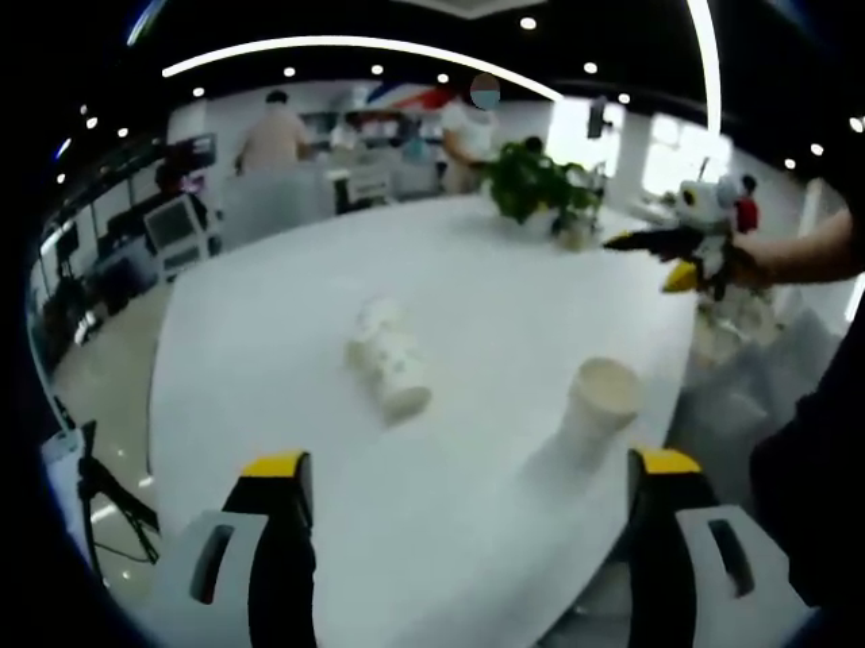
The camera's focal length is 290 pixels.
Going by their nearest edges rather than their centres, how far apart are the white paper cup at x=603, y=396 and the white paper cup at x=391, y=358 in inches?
5.3

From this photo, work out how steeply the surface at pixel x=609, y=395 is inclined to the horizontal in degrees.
2

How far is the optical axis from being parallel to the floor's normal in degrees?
54

